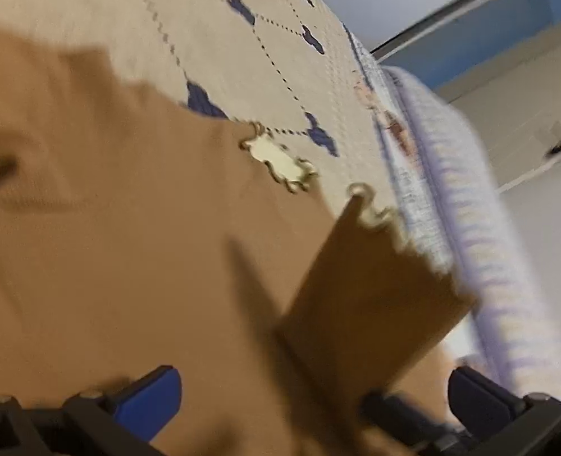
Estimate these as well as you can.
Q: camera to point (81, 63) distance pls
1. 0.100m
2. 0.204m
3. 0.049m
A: 2.
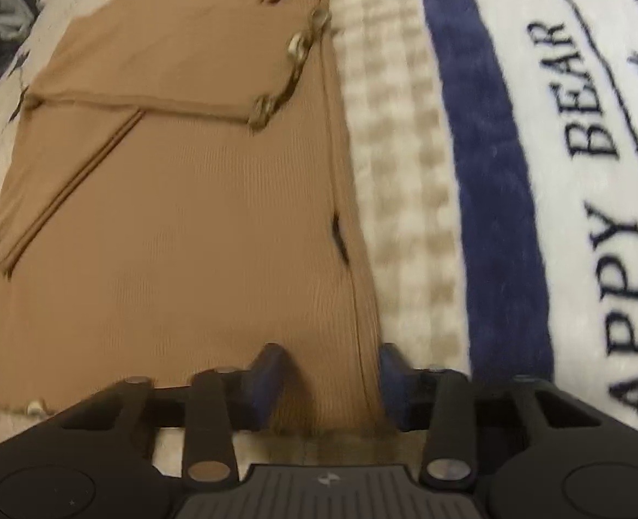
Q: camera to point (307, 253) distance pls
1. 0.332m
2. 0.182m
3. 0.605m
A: 2.
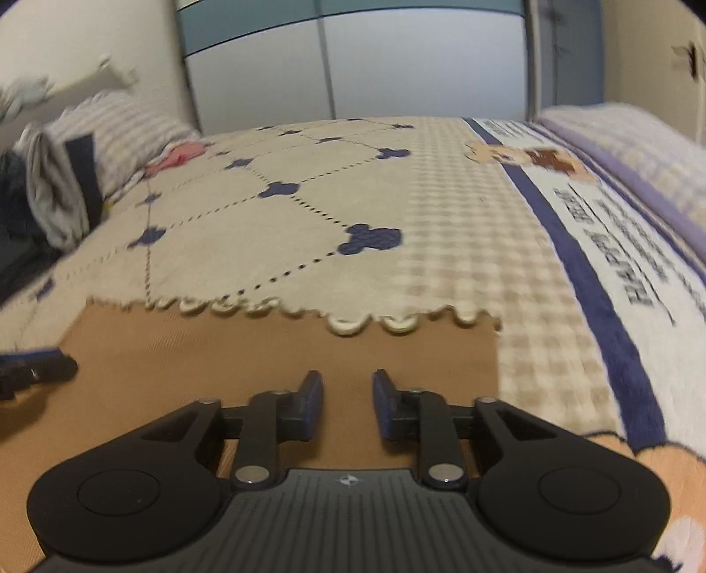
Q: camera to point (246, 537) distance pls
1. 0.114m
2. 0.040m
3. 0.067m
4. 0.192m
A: 2.
